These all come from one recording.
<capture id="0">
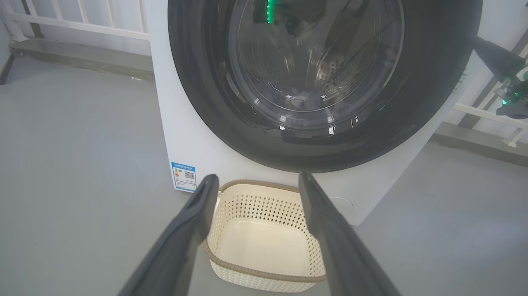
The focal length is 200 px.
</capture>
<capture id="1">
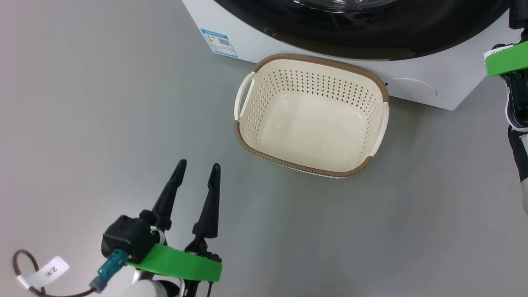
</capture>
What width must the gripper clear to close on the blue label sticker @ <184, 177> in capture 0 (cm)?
6.7 centimetres.
